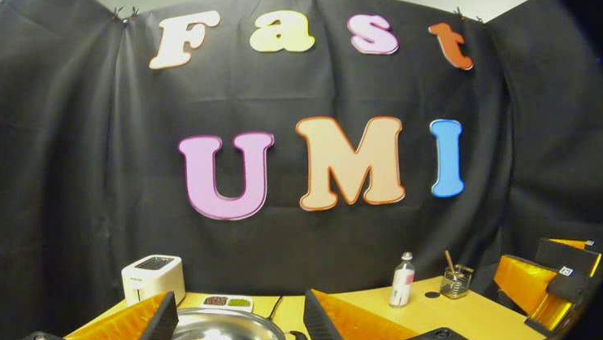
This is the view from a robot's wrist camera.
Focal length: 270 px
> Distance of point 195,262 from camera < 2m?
Yes
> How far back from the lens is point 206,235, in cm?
77.8
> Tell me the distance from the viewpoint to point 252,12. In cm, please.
86.4
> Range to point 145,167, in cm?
77.9
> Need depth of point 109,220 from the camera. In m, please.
0.700
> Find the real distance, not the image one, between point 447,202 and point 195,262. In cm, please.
90.3
